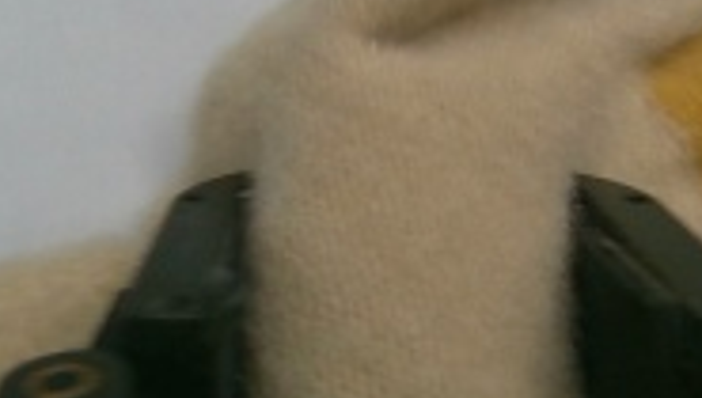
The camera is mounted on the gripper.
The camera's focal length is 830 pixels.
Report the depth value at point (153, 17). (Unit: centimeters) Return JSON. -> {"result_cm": 14.0}
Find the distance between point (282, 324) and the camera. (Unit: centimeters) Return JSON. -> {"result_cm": 8.6}
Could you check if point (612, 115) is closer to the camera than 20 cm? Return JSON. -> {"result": true}
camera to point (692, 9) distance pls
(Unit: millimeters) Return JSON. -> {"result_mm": 129}
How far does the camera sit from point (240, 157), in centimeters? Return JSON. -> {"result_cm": 10.8}
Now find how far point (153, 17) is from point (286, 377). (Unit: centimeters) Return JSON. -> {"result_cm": 7.9}
